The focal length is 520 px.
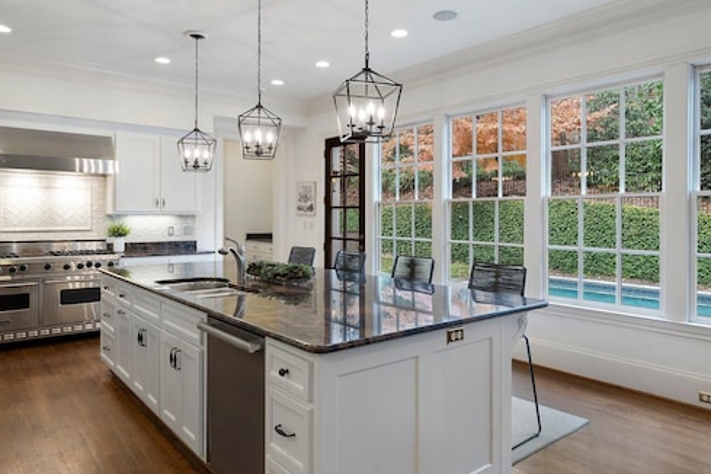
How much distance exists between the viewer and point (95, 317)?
568cm

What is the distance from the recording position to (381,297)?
2805mm

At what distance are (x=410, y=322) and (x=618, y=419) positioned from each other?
217 centimetres

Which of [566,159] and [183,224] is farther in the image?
[183,224]

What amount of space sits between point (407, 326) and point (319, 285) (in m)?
1.39

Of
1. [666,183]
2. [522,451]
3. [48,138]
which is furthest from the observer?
[48,138]

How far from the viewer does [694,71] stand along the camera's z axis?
3.78 metres

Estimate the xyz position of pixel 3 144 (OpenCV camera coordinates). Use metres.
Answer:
(-3.55, -0.93, 5.25)

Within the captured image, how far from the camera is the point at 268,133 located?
383 centimetres

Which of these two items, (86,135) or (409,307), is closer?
(409,307)

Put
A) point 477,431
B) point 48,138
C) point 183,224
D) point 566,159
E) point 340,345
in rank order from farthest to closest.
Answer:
1. point 183,224
2. point 48,138
3. point 566,159
4. point 477,431
5. point 340,345

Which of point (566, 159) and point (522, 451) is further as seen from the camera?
point (566, 159)

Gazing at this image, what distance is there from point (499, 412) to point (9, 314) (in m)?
4.94

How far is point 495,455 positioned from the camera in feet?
7.93

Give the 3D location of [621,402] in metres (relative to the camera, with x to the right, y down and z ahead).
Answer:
(1.94, 1.20, 3.73)

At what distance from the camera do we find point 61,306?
544 centimetres

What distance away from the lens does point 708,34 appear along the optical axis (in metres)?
3.63

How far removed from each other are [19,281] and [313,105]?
4.19m

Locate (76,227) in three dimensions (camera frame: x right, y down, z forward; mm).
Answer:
(-3253, -107, 6033)

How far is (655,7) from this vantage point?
3.84 metres

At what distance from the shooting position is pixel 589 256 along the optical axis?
4420mm

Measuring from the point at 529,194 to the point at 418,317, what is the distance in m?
2.95

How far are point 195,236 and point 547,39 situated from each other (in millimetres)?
4744
